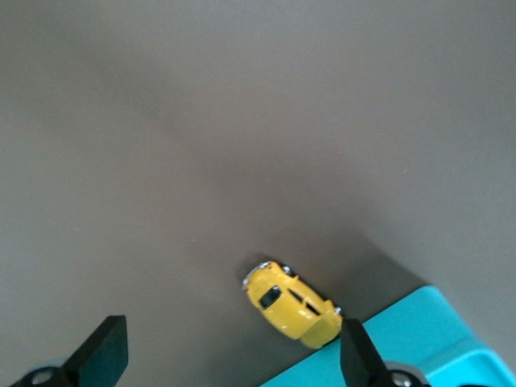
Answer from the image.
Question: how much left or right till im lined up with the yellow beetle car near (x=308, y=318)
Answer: Right 55 millimetres

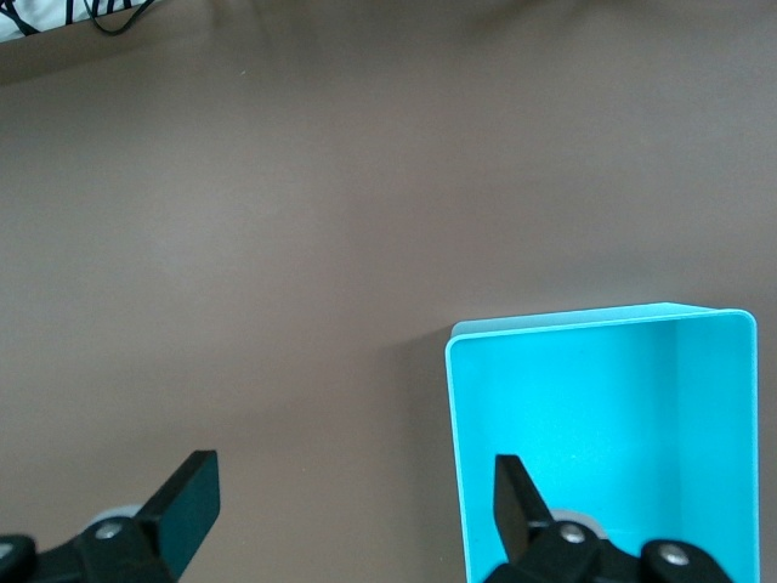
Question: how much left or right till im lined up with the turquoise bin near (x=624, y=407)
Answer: Right 246 millimetres

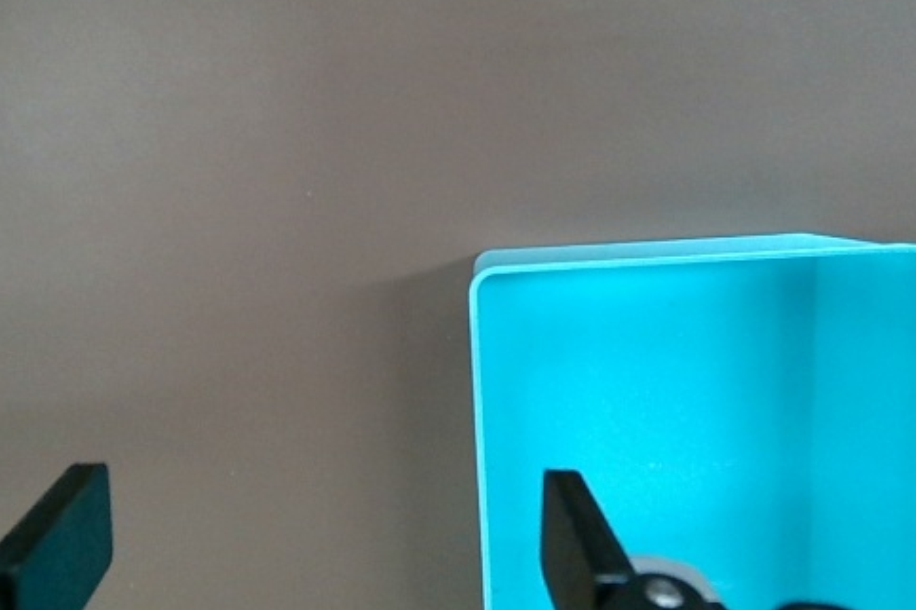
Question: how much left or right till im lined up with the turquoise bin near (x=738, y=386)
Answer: Right 246 millimetres

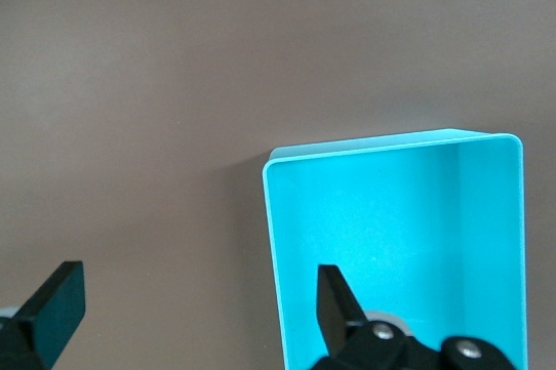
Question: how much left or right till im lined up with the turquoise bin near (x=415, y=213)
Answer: Right 233 millimetres

